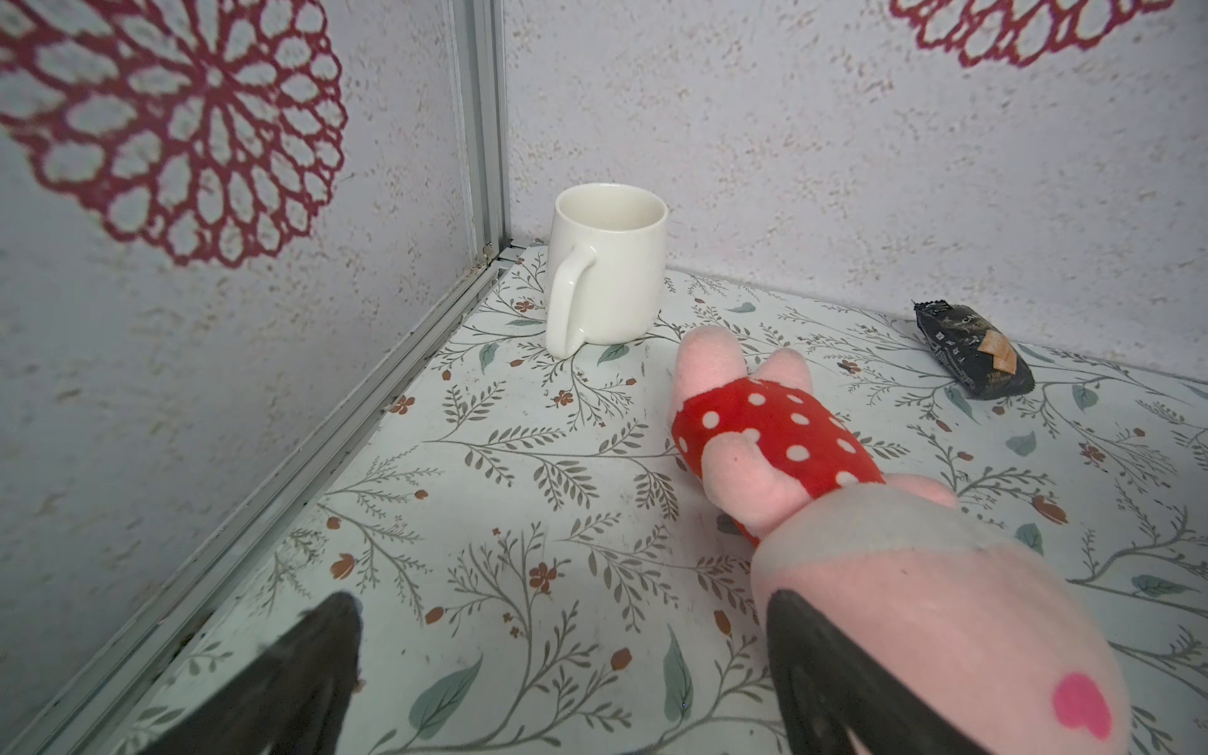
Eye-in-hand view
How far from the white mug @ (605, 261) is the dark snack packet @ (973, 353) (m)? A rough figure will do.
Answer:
Approximately 0.27 m.
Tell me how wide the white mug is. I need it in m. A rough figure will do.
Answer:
Just about 0.08 m.
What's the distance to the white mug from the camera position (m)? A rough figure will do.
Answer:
About 0.27 m.
